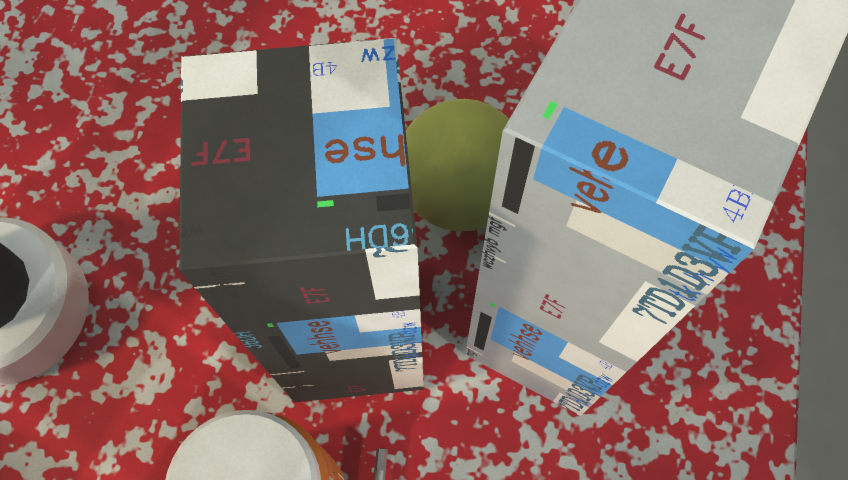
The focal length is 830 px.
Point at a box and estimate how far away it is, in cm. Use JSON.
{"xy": [639, 178], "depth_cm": 19.4}
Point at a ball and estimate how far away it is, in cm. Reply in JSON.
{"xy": [455, 162], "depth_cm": 38.7}
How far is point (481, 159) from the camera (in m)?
0.39
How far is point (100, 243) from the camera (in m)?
0.44
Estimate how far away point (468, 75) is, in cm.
47.8
